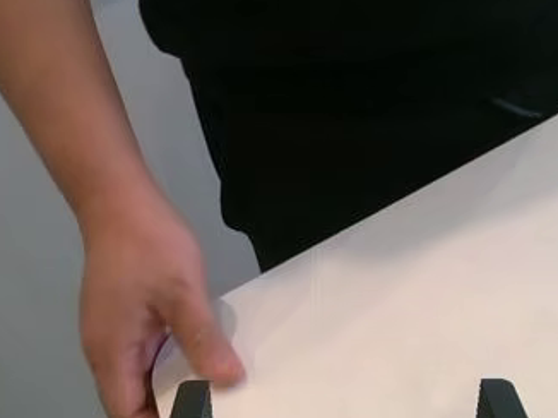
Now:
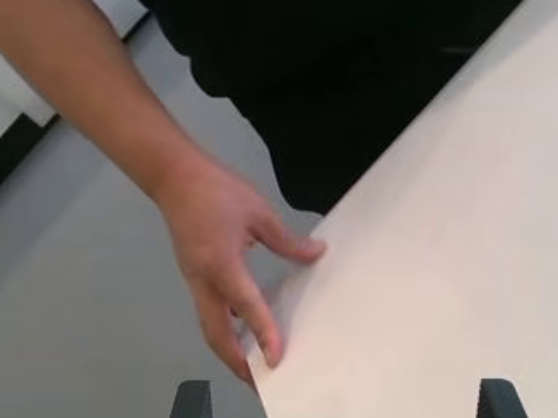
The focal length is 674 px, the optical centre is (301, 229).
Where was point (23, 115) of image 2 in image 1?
out of view
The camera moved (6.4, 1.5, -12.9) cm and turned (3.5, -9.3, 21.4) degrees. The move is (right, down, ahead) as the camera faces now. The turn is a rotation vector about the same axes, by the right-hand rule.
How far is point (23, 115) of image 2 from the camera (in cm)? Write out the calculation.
Match in image 1: out of view, so can't triangulate
Estimated depth ~ 124.7 cm
